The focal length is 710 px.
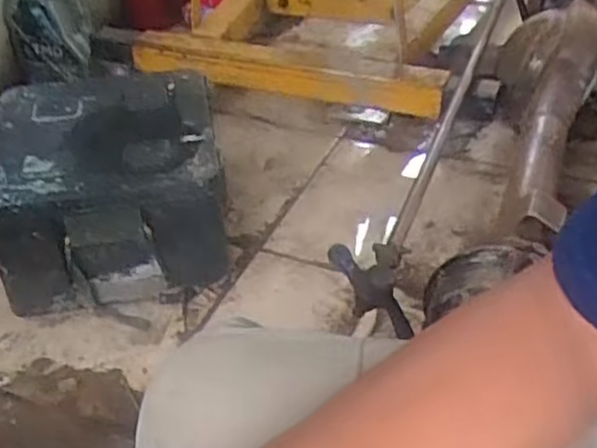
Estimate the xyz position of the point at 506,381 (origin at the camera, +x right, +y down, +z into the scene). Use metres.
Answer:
(0.088, 0.067, 0.302)

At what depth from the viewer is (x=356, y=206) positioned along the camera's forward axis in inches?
57.42

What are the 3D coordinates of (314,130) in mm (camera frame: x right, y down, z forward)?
(34, -199, 1518)

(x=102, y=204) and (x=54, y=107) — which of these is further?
(x=54, y=107)

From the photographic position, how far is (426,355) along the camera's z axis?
0.32 meters

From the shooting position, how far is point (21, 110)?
111.9 cm

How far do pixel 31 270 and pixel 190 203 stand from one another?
26.1cm

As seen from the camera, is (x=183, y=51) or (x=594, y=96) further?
(x=183, y=51)

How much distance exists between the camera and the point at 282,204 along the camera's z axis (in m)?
1.34

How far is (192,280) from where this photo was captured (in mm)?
1155

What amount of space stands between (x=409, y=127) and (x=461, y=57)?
0.18 m

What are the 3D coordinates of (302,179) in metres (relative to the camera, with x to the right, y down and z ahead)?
(0.007, -0.089, 1.405)

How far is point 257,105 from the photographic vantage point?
150.6cm

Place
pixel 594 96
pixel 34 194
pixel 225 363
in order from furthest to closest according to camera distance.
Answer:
pixel 594 96, pixel 34 194, pixel 225 363

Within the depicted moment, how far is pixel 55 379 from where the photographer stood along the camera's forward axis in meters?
1.00

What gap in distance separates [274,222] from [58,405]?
20.18 inches

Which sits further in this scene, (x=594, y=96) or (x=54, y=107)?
(x=594, y=96)

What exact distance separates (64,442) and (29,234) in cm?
29.6

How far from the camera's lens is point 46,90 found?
1162mm

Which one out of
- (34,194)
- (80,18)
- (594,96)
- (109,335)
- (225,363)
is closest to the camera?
(225,363)

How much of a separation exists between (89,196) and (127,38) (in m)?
0.51

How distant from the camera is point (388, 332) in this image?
108.8cm

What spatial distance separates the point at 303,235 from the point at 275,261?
89mm
